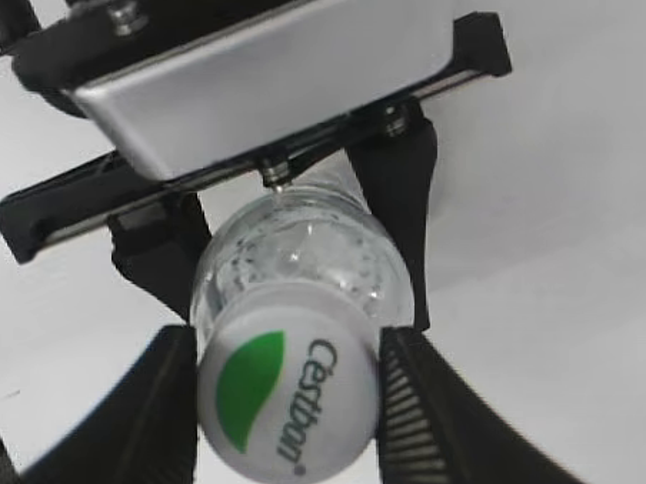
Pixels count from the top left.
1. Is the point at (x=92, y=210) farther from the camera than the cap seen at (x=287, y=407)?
Yep
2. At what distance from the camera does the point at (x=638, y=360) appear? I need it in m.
Roughly 0.281 m
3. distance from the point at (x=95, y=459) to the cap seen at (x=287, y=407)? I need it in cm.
Roughly 3.5 cm
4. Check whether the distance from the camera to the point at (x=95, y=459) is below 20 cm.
Yep
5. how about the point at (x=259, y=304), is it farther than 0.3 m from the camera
Nope
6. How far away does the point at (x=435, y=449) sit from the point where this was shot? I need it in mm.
Roughly 86 mm
